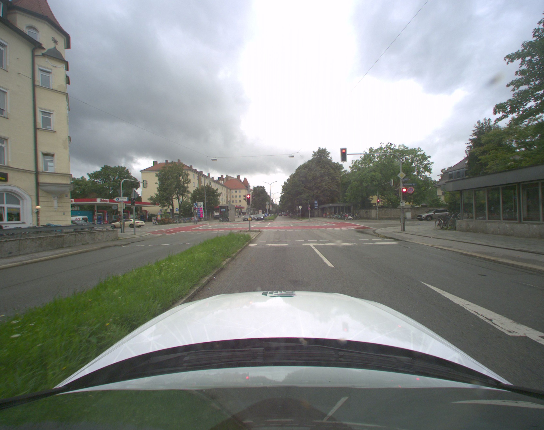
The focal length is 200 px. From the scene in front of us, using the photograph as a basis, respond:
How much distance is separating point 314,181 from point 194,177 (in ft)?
136

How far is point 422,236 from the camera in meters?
11.2

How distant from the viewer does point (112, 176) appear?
64.6m

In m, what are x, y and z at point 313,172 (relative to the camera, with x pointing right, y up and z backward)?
(10.06, 10.73, -54.14)

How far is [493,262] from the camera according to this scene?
19.5ft

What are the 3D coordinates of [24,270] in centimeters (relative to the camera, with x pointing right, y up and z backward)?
(-811, -182, -658)

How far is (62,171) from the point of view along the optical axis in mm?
17530

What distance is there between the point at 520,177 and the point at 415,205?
3417 centimetres

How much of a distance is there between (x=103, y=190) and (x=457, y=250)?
274 ft

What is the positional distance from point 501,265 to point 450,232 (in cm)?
780

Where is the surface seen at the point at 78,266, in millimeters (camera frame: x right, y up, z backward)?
(-6589, -1736, -6811)

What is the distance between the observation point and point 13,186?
49.2ft

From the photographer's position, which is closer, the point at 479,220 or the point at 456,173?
the point at 479,220

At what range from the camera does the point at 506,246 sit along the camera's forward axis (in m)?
7.39

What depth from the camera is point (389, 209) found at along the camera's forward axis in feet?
111

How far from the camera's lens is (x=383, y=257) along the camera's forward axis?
6693 mm

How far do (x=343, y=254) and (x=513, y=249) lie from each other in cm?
584

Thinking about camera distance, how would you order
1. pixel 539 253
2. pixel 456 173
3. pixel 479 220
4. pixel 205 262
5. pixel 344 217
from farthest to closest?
pixel 456 173, pixel 344 217, pixel 479 220, pixel 539 253, pixel 205 262

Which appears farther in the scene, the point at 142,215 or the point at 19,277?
the point at 142,215

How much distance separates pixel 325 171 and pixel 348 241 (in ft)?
152

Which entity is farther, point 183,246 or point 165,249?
point 183,246

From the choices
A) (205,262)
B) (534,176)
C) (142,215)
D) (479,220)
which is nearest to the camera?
(205,262)

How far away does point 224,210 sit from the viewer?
148 feet
